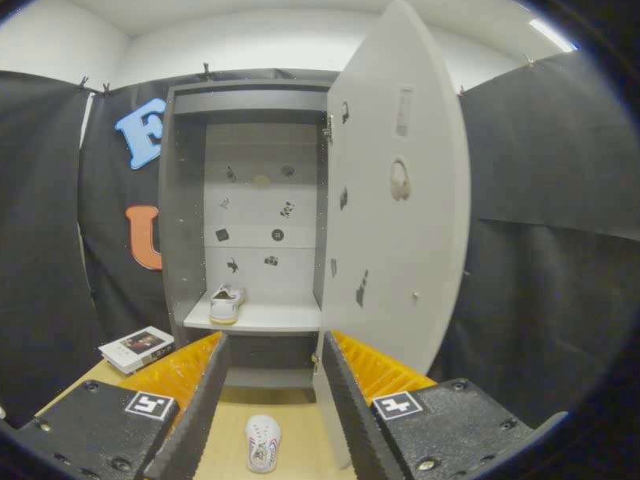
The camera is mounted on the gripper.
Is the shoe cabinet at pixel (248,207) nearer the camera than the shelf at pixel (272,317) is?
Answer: no
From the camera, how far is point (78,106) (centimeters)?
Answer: 59.5cm
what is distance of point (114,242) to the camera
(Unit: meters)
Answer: 0.822m
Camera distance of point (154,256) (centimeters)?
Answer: 87.0cm
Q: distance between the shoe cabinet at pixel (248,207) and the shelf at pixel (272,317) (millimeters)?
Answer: 390mm
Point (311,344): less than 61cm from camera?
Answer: no
